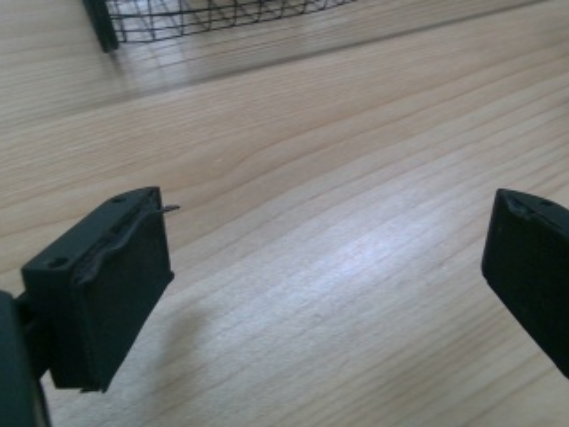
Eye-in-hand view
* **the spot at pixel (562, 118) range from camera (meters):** 0.19
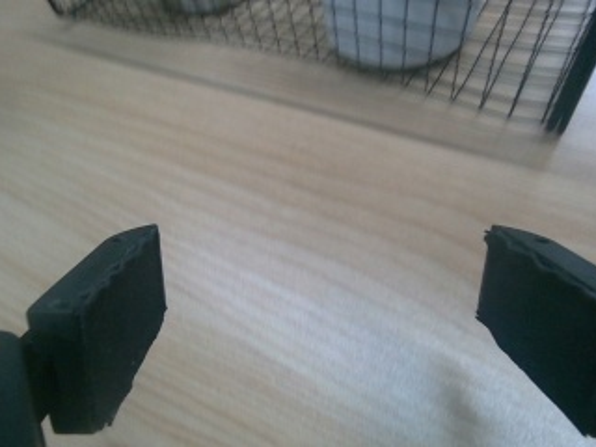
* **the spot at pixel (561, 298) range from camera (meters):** 0.07
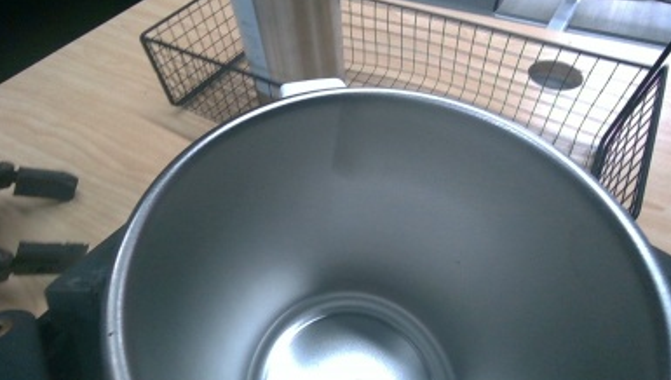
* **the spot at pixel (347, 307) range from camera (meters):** 0.12
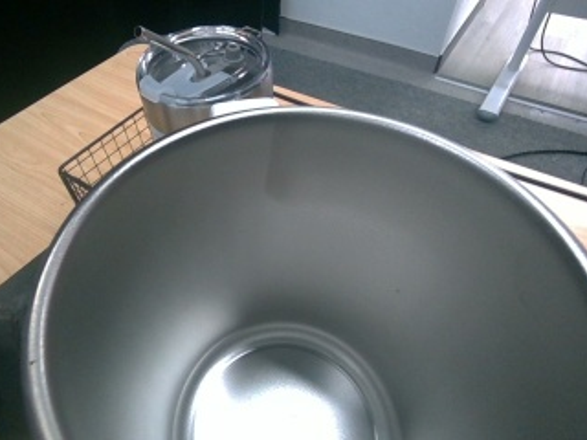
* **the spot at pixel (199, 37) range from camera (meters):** 0.25
